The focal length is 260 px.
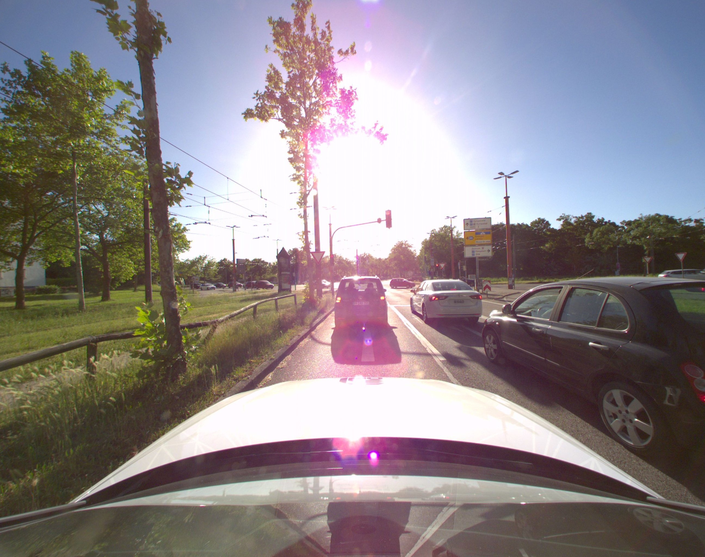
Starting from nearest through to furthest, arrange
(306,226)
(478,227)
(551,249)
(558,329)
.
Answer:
(558,329), (306,226), (478,227), (551,249)

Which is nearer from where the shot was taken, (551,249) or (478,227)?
(478,227)

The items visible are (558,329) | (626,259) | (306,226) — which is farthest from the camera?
(626,259)

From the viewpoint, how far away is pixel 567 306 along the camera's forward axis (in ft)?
10.8

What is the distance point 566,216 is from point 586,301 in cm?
7743

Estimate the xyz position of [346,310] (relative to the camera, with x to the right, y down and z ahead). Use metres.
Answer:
(-0.34, 1.03, 8.18)

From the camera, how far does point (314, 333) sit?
24.8 feet

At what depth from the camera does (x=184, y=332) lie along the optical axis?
3.78 m

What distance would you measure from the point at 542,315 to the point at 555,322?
0.84 ft

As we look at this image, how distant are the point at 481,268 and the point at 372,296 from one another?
233ft

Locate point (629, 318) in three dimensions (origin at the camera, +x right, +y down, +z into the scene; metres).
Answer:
(2.49, 0.37, 2.41)

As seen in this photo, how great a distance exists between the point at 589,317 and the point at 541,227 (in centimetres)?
7500

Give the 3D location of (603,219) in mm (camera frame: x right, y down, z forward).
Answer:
(53697, -12312, 57644)

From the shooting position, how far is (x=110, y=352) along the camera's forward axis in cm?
553

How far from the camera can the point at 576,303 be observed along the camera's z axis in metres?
3.26

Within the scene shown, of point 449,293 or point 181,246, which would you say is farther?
point 181,246

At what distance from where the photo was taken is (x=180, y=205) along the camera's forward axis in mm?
3888

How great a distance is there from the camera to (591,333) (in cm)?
283

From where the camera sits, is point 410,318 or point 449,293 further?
point 410,318

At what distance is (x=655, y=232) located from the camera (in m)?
31.7

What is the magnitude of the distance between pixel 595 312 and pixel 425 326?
562cm

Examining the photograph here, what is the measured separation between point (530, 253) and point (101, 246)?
74140 millimetres

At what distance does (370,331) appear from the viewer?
7676 mm
